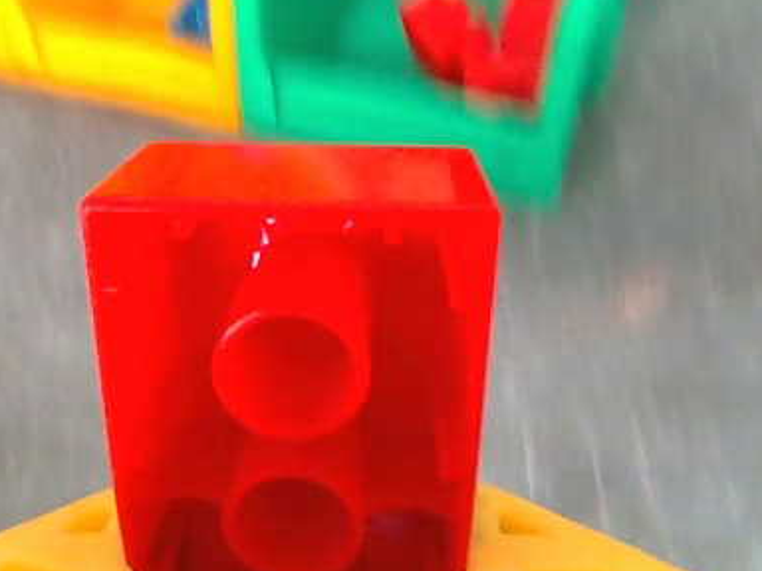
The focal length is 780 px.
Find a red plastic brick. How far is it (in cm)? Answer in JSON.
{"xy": [292, 298], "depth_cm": 5.5}
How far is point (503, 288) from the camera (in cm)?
28.0
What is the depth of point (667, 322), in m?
0.258
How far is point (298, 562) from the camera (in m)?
0.062
